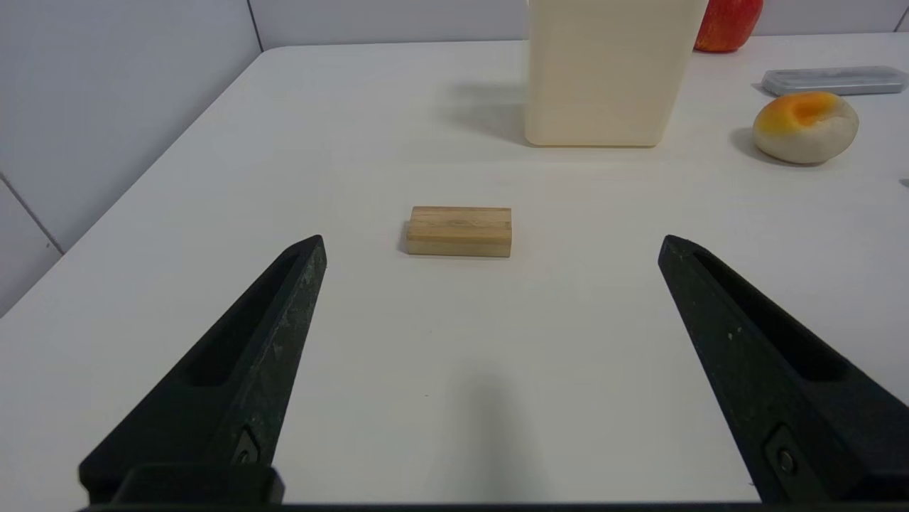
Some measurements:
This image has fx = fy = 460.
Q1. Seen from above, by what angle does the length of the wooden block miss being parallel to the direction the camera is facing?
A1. Approx. 82°.

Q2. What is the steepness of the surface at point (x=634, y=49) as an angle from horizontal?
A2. Approx. 85°.

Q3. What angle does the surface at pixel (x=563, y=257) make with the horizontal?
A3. Approx. 0°.

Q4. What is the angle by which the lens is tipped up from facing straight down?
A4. Approx. 48°.

